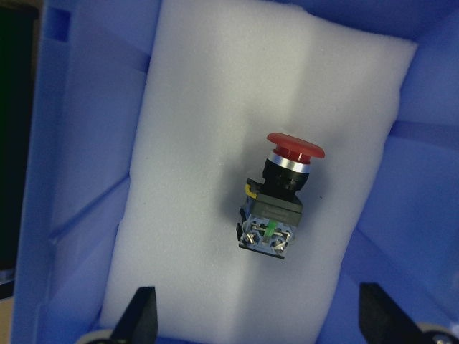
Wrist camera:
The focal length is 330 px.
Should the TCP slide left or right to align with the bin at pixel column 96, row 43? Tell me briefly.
It's left for the bin.
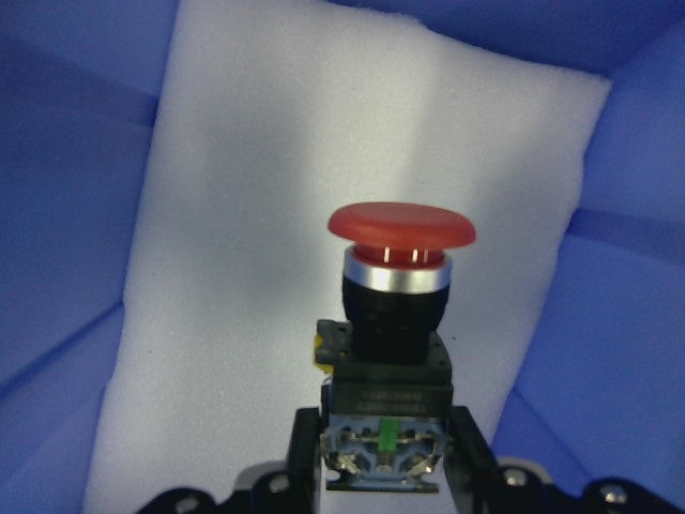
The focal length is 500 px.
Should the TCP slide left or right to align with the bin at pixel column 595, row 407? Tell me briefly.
It's right for the bin.
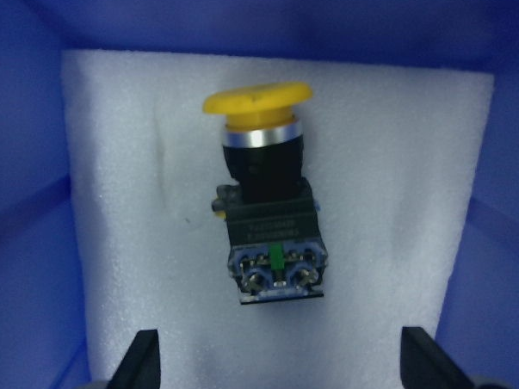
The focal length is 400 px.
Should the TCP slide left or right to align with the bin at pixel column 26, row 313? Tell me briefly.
It's left for the bin.
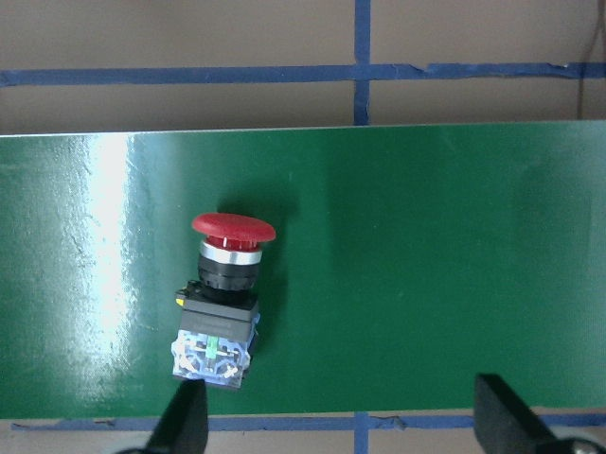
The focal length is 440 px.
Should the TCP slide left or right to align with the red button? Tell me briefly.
It's left for the red button.
